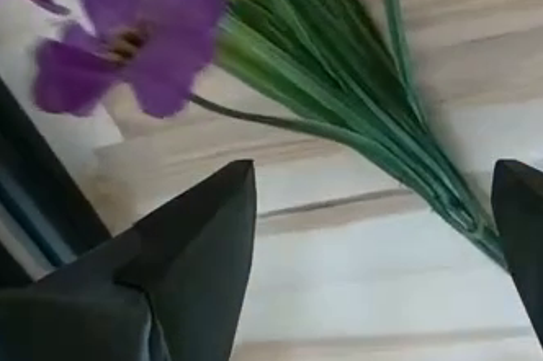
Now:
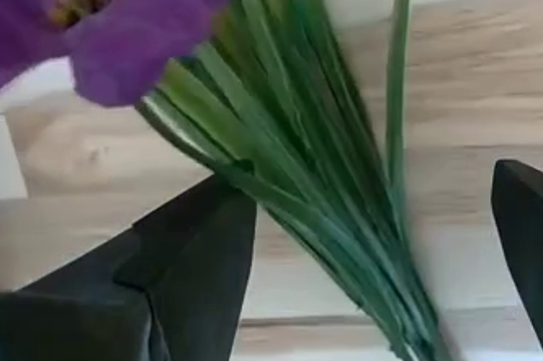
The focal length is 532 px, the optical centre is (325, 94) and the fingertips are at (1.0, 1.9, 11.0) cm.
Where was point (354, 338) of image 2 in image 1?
[400, 206]
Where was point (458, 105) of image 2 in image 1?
[457, 7]
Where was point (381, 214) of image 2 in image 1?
[404, 112]
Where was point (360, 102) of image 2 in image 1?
[369, 21]
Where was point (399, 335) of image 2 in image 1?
[435, 201]
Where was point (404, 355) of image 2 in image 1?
[444, 213]
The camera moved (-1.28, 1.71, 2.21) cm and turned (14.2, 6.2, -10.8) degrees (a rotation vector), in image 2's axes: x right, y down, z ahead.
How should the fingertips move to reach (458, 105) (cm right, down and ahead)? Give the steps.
Same point in image 1: (457, 7)
Lens distortion: small
Corrected for the turn = (457, 7) rotated by (-14.2, -6.2, 10.8) degrees = (398, 160)
Disparity in x = 398 − 458 = -60 px
Pixels from centre = 398 − 325 = 73 px
Depth = (focal length × move right − pixels from centre × move ahead) / disparity = (532 × (-1.28) − 73 × 2.21) / (-60) = (-680.96 − 161.33) / (-60) = -842.29 / (-60) = 14.0 cm
Right of the camera = (x − centre x) × depth / focal length = (458 − 325) × 14.0 / 532 = 3.5 cm
Down from the camera = (y − centre y) × depth / focal length = (105 − 94) × 14.0 / 532 = 0.3 cm
Offset = (right, down, depth) − fingertips = (3.5, 0.3, 14.0) − (1.0, 1.9, 11.0) = (2.5, -1.6, 3.0) cm
If I closed now, would that point be between the fingertips? no
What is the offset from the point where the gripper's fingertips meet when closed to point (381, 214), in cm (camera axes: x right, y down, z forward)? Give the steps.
Same point in image 1: (404, 112)
Lens distortion: small
Corrected for the turn = (404, 112) rotated by (-14.2, -6.2, 10.8) degrees = (330, 256)
Disparity in x = 330 − 381 = -51 px
Pixels from centre = 330 − 325 = 5 px
Depth = (focal length × move right − pixels from centre × move ahead) / disparity = (532 × (-1.28) − 5 × 2.21) / (-51) = (-680.96 − 11.05) / (-51) = -692.01 / (-51) = 13.6 cm
Right of the camera = (x − centre x) × depth / focal length = (381 − 325) × 13.6 / 532 = 1.4 cm
Down from the camera = (y − centre y) × depth / focal length = (214 − 94) × 13.6 / 532 = 3.1 cm
Offset = (right, down, depth) − fingertips = (1.4, 3.1, 13.6) − (1.0, 1.9, 11.0) = (0.4, 1.2, 2.6) cm
If I closed now, would that point be between the fingertips? no
